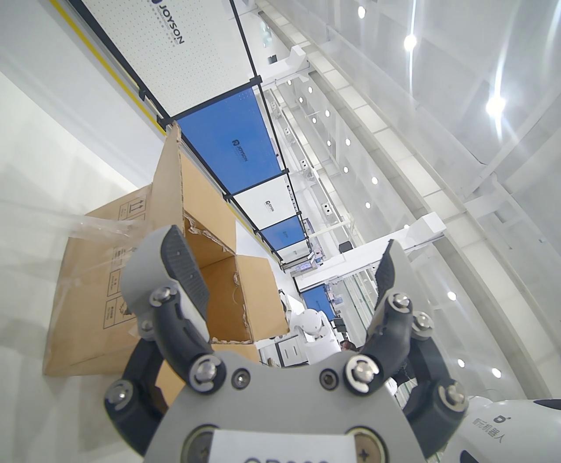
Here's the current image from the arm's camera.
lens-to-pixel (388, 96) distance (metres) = 5.09
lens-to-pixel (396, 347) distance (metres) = 0.07
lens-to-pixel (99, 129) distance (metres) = 1.30
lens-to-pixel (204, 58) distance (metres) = 1.85
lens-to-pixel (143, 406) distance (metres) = 0.06
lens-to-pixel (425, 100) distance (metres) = 4.35
